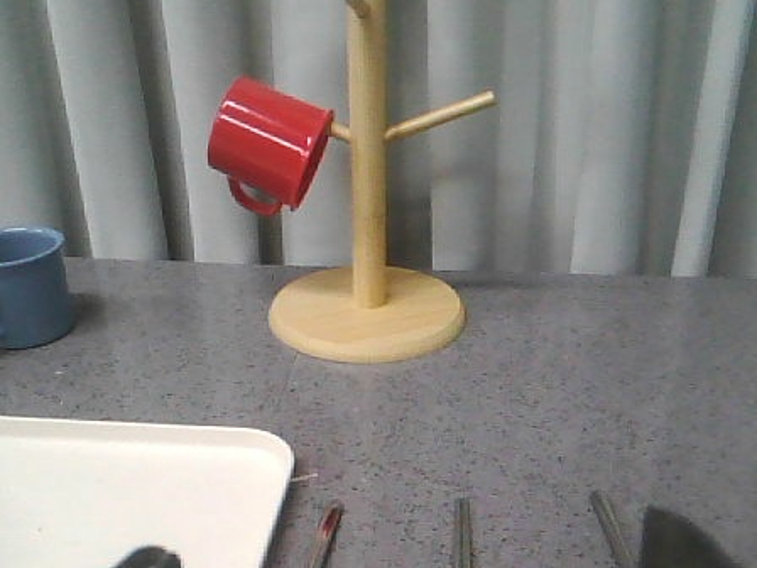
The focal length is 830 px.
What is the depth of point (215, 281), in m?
0.689
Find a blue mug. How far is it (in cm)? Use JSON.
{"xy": [12, 300], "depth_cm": 56.5}
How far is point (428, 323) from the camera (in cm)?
60.1
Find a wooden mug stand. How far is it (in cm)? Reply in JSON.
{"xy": [369, 311], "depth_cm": 61.6}
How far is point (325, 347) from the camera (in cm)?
57.7
